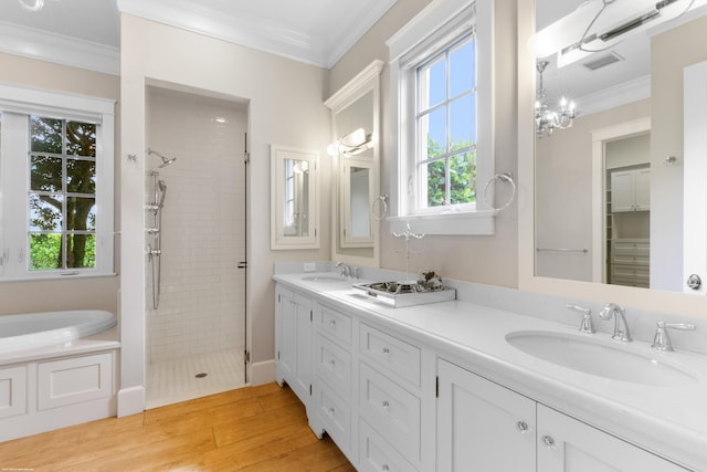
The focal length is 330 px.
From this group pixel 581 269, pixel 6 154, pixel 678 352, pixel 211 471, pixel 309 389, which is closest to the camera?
pixel 678 352

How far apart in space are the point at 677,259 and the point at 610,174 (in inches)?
13.4

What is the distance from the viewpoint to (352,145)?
8.76ft

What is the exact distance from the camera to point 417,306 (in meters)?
1.58

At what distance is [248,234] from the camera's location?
284 cm

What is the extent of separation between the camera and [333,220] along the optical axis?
3066mm

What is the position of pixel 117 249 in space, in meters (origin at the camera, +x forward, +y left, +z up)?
(3.23, 2.32, -0.13)

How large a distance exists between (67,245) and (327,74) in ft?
9.68

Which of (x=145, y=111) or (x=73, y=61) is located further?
(x=73, y=61)

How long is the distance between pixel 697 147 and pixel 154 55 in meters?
3.07

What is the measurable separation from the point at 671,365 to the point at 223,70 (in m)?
3.13

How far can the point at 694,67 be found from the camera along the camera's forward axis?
3.16 ft

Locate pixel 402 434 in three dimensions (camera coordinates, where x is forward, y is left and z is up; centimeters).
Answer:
(129, -19, -78)

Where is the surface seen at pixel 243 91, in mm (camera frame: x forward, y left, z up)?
(2756, 924, 1216)

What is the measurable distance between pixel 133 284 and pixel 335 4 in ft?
8.38

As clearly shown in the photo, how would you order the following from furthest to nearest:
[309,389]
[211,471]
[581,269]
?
1. [309,389]
2. [211,471]
3. [581,269]

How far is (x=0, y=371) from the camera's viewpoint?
6.51ft

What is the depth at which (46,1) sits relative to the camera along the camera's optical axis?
2348 mm

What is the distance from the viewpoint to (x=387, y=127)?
2346 millimetres

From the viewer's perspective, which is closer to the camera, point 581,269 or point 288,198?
point 581,269

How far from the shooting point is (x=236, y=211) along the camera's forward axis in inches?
140

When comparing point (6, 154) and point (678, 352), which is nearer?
point (678, 352)

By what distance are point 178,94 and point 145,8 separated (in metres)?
0.94
